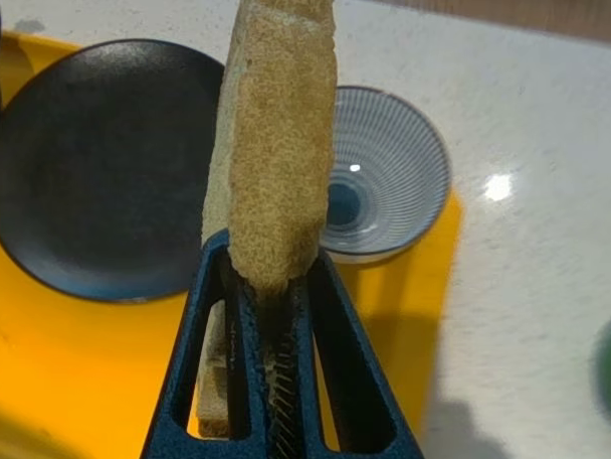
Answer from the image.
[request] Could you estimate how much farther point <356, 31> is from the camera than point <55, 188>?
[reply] Roughly 0.105 m.
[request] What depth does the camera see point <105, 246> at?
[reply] Somewhere near 0.411 m.
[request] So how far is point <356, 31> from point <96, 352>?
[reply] I'd say 0.317 m.
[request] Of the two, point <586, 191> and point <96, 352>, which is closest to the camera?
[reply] It's point <96, 352>.
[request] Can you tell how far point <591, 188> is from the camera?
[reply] Estimated at 0.487 m.
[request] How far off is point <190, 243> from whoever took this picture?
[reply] Maybe 0.415 m.
